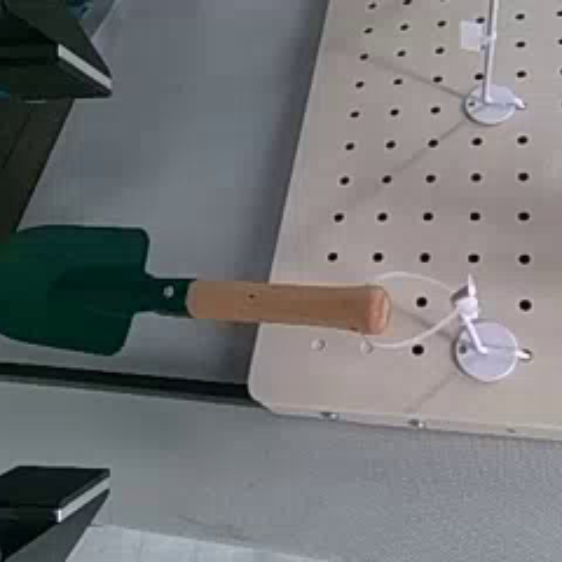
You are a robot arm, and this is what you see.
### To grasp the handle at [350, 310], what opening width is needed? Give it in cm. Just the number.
1.6

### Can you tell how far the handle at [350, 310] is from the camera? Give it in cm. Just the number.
20.2

